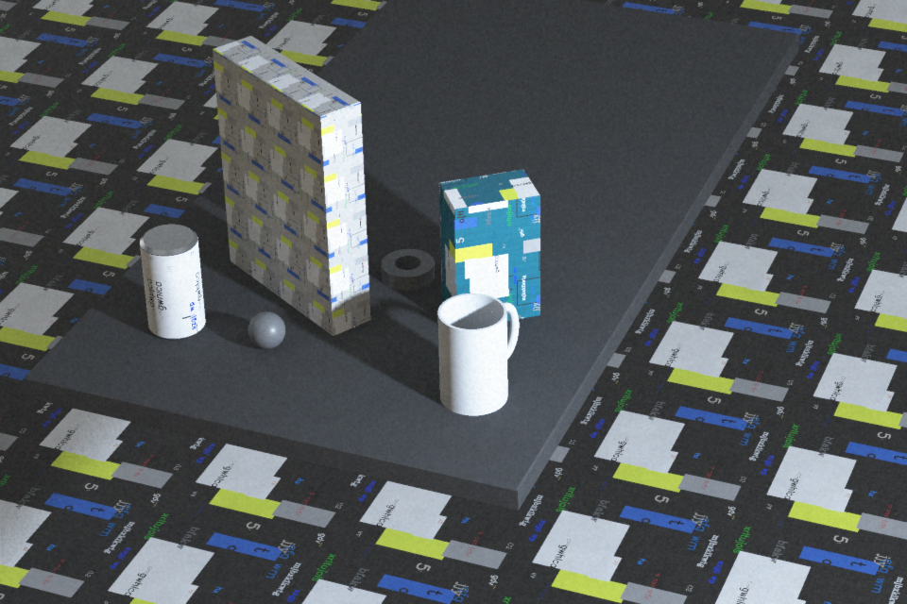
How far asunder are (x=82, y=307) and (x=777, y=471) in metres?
1.282

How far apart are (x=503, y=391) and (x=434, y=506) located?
1.105 meters

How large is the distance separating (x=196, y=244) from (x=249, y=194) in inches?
4.69

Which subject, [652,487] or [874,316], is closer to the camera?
[652,487]

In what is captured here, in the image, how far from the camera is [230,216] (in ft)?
9.216

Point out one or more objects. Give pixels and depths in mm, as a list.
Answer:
- ball (266, 330): 2661 mm
- mug (475, 352): 2524 mm

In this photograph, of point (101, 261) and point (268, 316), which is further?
point (101, 261)

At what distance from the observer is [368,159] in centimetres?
305.6

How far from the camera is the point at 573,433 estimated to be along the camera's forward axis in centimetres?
380.8

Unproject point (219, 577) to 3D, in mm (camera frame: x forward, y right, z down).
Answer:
(3519, -352, 415)

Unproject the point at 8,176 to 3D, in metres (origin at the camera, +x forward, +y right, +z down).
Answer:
(4.557, -0.868, -0.244)

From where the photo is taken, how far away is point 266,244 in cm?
275.9

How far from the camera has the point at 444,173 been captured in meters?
3.023

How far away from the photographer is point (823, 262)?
423.3 cm

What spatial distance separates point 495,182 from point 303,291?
0.854 feet

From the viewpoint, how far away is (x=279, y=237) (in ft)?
8.947

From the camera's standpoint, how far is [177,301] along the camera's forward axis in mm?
2675

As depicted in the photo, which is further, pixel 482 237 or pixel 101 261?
pixel 101 261
